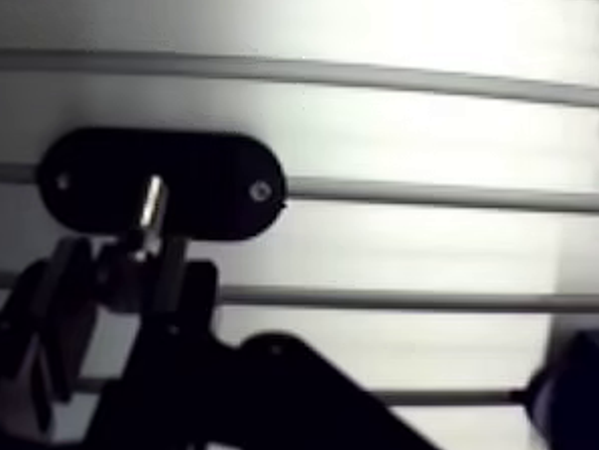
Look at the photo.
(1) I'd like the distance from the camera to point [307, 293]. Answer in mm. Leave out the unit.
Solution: 351
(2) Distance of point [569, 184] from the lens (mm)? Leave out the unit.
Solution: 341
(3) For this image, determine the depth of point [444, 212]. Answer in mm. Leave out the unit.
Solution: 340
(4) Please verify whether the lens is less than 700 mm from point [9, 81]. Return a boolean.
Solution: true
